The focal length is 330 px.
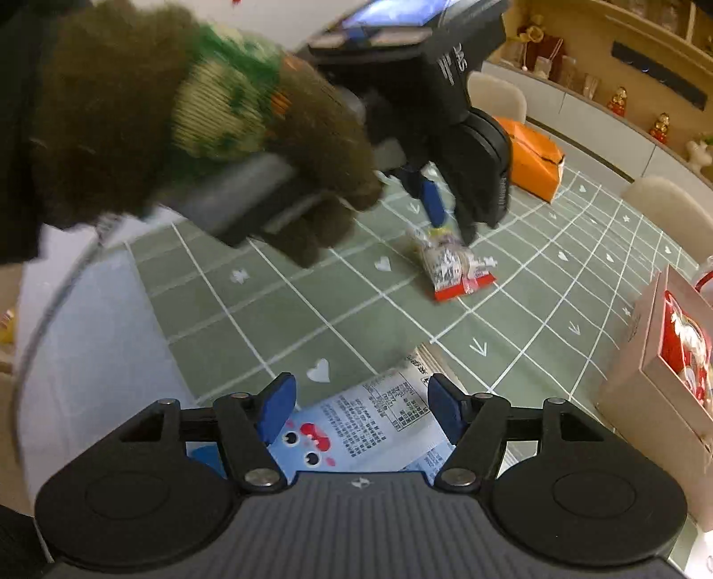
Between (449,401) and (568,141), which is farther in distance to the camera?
(568,141)

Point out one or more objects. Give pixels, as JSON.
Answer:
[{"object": "light blue snack bag", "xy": [374, 427]}]

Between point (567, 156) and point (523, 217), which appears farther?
point (567, 156)

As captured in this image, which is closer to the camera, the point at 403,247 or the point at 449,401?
the point at 449,401

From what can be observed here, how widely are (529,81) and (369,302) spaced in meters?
1.374

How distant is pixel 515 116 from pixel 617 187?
482 millimetres

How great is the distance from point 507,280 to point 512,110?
3.742 feet

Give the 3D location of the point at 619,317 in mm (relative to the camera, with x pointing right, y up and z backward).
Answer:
(257, -17, -256)

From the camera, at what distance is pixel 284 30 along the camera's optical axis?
49.98 inches

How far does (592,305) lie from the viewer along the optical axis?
261mm

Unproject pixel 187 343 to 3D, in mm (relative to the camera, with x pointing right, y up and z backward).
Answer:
(-104, -26, -177)

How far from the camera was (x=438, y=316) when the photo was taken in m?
0.221

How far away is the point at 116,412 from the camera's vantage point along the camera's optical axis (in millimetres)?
137

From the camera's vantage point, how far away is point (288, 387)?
117 mm

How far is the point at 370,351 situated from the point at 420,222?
0.511 feet

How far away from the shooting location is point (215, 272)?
0.219 metres

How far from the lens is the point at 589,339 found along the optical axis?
229 millimetres

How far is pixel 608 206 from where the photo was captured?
1.457 feet
